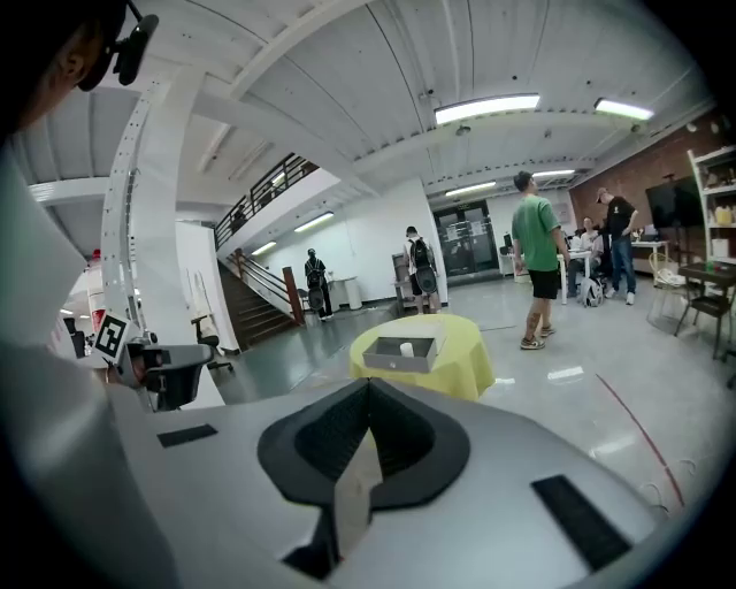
### Quick one: the spot at pixel x=292, y=322 nearer the lens than the spot at pixel x=319, y=338?
No

### I want to know how far the spot at pixel x=377, y=289 is from the camera.
4.18 m

### From this vantage point, how far off is the spot at pixel x=329, y=191?
2.93 m

### What's the depth to the spot at pixel x=446, y=261?
5.24 m

### how about the spot at pixel x=283, y=235, is it farther than 3 m from the camera
Yes

### What is the depth value of the spot at pixel x=242, y=231?
4.17 m

